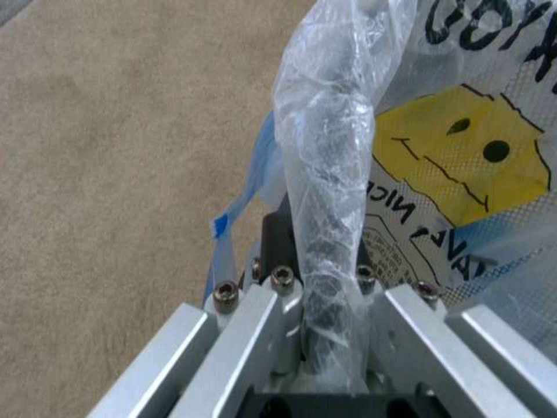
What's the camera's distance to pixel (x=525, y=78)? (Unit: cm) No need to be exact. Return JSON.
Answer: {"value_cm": 16}
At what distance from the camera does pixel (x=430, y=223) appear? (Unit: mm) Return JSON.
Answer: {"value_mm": 242}
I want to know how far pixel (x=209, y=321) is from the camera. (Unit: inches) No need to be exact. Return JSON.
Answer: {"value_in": 3}
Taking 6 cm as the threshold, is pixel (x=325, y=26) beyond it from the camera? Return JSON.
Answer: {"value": true}
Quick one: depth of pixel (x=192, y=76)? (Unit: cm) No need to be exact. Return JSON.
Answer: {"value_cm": 58}
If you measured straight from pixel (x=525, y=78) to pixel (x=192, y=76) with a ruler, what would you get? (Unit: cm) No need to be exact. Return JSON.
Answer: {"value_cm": 55}
